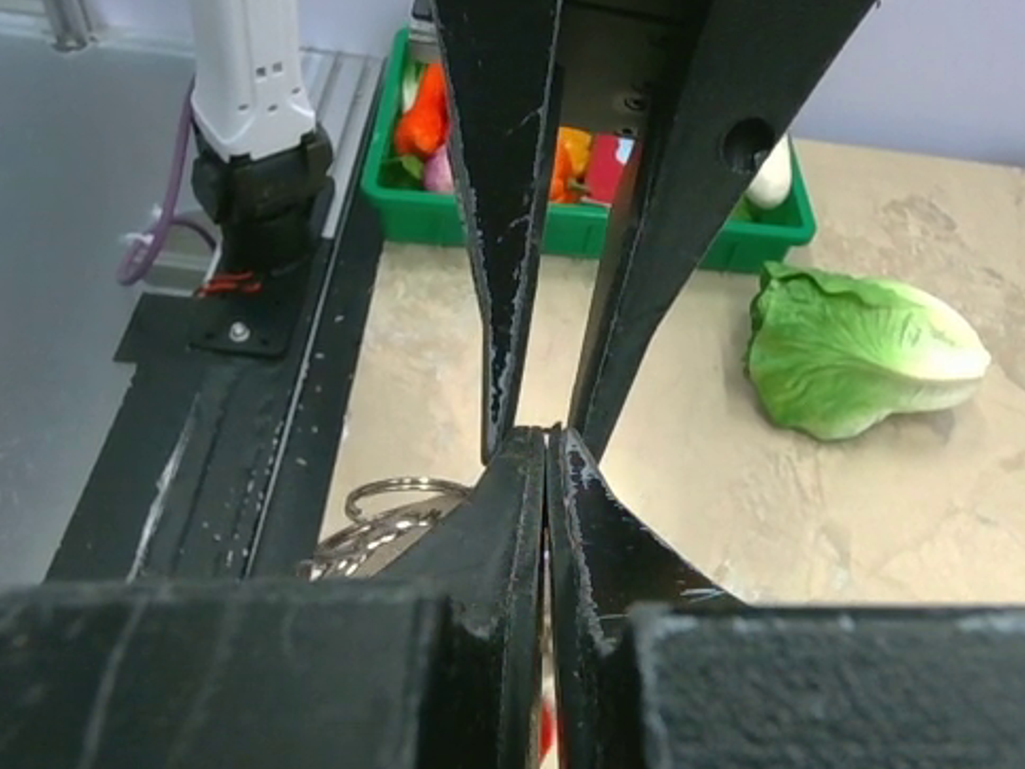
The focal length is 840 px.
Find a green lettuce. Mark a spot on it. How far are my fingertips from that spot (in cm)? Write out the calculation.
Where the fingertips would meet: at (546, 443), depth ≈ 14.9 cm
Green lettuce: at (850, 352), depth ≈ 59.2 cm
Ahead = object depth - fingertip depth = 59.2 - 14.9 = 44.3 cm
Right of the fingertips ≈ 21.2 cm
Down from the fingertips ≈ -1.1 cm
Distance = sqrt(ahead^2 + right^2 + down^2) = sqrt(44.3^2 + 21.2^2 + (-1.1)^2) = 49.1 cm
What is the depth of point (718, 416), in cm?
63.2
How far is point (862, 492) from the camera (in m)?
0.607
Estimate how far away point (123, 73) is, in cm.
78.8
